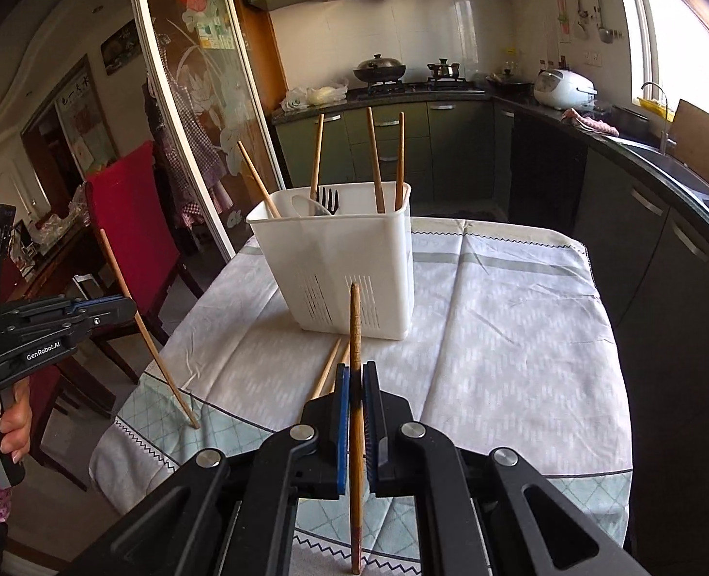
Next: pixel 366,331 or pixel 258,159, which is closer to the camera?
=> Pixel 366,331.
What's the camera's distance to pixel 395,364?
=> 30.0 centimetres.
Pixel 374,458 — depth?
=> 7.1 centimetres.
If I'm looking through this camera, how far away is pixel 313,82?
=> 174.3 centimetres.
